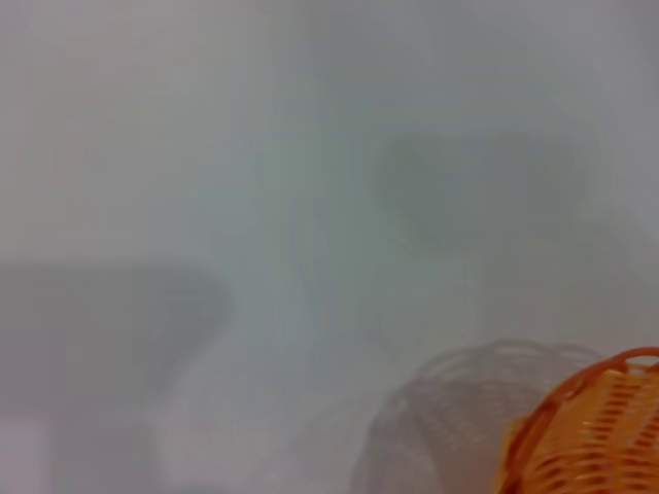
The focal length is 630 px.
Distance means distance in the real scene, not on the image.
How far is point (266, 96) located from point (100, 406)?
0.466 feet

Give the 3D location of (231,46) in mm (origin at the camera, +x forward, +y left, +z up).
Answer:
(274, 40, 88)

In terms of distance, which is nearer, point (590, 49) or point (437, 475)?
point (437, 475)

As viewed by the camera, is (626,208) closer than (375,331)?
No

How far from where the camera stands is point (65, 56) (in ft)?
0.822

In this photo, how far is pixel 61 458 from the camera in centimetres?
20.5

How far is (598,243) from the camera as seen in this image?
0.296 metres

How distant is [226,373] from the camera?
0.746ft

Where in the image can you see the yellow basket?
[592, 433]

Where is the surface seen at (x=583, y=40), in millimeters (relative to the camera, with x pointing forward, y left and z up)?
(339, -139, 112)

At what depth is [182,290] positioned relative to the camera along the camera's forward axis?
9.16 inches

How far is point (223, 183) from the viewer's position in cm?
25.2

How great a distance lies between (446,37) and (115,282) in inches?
7.82

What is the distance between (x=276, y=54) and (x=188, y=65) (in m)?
0.040

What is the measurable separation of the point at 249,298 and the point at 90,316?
0.186 feet

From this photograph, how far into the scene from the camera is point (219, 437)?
0.721 ft

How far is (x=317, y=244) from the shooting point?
25.5cm

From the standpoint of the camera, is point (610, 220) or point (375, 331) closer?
point (375, 331)
